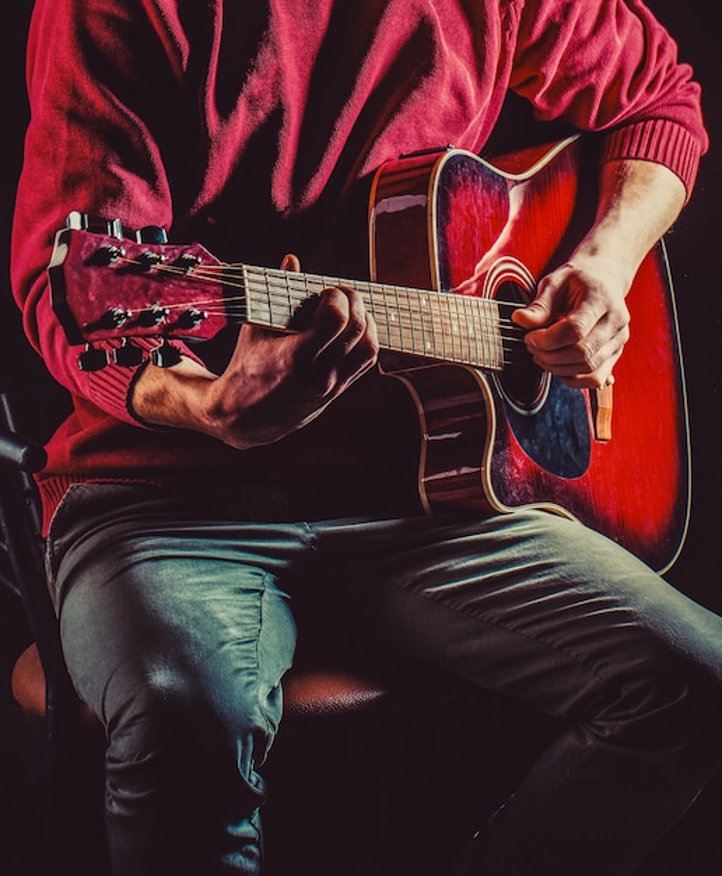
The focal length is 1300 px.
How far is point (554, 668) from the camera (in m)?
1.524
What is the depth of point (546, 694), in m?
1.536
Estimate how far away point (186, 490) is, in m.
1.561
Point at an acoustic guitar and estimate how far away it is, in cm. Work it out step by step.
Location: (441, 339)
Edges: (72, 221), (682, 412)
Size in the image = √((682 - 72)² + (412 - 221)²) = 639 px
Physical size ≈ 79.8 cm
Depth = focal length · physical size / size in the image = 1300 · 79.8 / 639 = 162.3 cm
